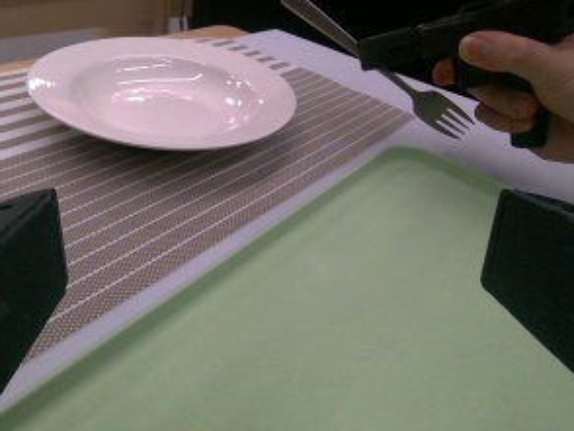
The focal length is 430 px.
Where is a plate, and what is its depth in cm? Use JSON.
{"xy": [161, 94], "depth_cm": 39.2}
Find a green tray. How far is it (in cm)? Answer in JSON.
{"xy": [342, 330], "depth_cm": 21.0}
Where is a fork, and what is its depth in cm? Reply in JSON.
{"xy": [442, 114], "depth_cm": 33.3}
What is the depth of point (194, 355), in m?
0.189
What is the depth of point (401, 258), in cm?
26.0
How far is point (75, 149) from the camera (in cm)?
31.3
